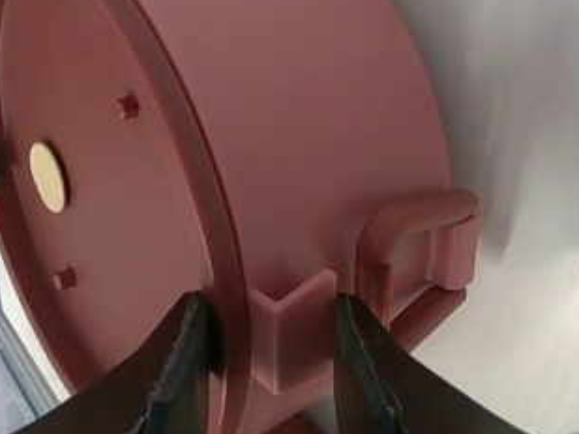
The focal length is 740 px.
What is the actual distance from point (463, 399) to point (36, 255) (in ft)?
0.616

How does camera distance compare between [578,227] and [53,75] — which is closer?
[578,227]

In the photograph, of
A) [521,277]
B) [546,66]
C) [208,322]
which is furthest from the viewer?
[521,277]

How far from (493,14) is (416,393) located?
0.100m

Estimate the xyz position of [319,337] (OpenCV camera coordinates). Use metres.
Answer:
(0.006, 0.023, 0.139)

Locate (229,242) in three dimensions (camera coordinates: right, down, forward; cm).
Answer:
(-1.1, 0.4, 13.1)

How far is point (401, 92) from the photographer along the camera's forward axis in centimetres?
15.6

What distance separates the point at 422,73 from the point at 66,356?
0.146 m

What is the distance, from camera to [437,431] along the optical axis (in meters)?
0.078

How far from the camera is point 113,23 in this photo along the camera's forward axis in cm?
13.1

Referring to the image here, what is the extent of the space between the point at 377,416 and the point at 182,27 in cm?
8.1

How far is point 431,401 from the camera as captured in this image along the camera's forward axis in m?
0.089

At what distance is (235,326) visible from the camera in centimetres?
13.5

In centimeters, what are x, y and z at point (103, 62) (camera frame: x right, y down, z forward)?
(-4.1, -3.4, 16.2)

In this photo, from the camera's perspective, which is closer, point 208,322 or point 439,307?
point 208,322

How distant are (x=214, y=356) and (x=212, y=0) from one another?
0.068 meters

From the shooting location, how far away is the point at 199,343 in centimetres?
11.6

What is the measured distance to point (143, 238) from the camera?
0.177m

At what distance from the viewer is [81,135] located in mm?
188

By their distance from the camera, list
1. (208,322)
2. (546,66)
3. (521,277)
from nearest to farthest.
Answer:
(208,322) → (546,66) → (521,277)

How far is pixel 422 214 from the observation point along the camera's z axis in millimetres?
150
